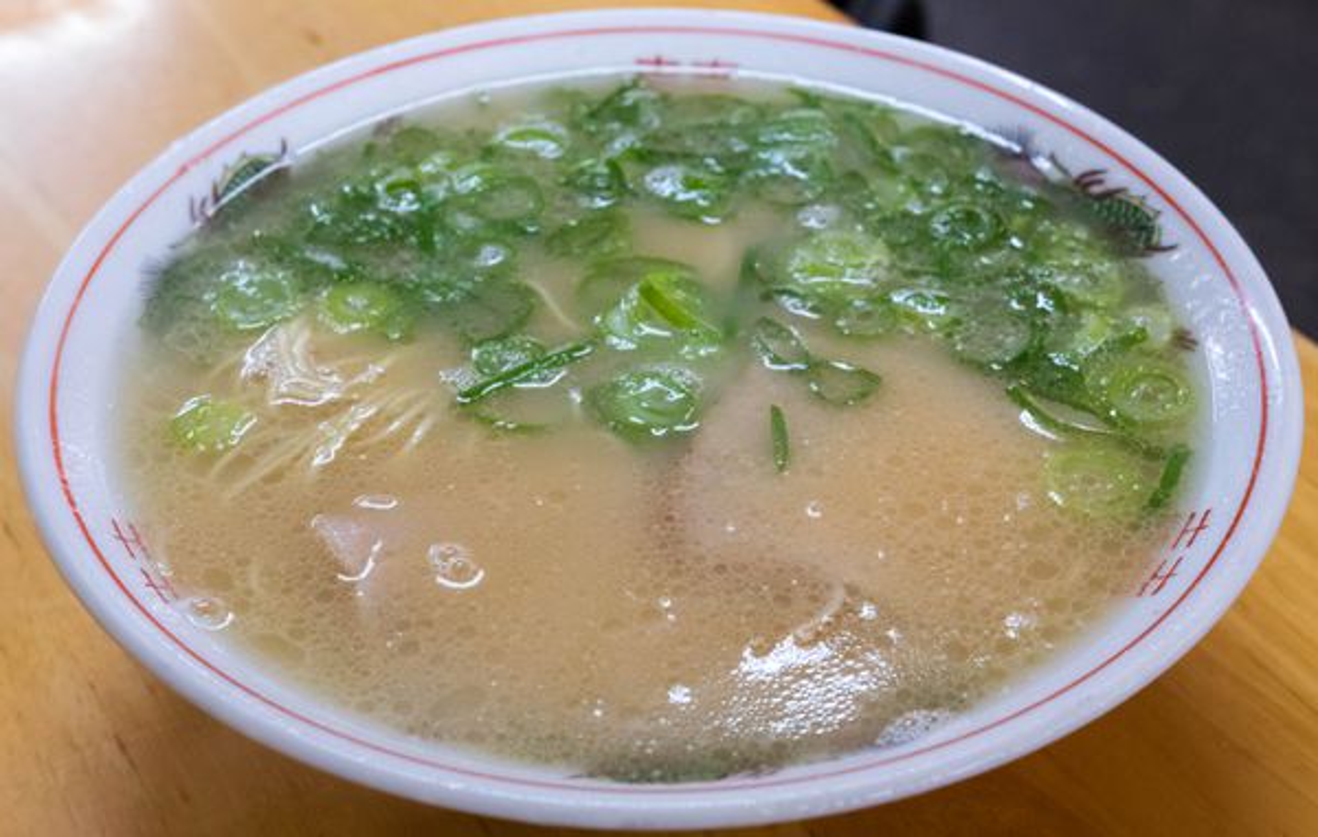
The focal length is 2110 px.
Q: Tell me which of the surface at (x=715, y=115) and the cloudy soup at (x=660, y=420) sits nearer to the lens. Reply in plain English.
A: Comparing the surface at (x=715, y=115) with the cloudy soup at (x=660, y=420), the nearer to the camera is the cloudy soup at (x=660, y=420).
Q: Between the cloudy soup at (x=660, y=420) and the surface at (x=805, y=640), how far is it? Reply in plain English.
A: Taking depth into account, the surface at (x=805, y=640) and the cloudy soup at (x=660, y=420) are 5.1 cm apart.
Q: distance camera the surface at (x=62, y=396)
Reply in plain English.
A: The range from the camera to the surface at (x=62, y=396) is 32.6 cm.
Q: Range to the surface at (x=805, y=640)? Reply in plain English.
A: The distance from the camera to the surface at (x=805, y=640) is 31.2 cm.
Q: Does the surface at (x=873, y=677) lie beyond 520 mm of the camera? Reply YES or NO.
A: NO.
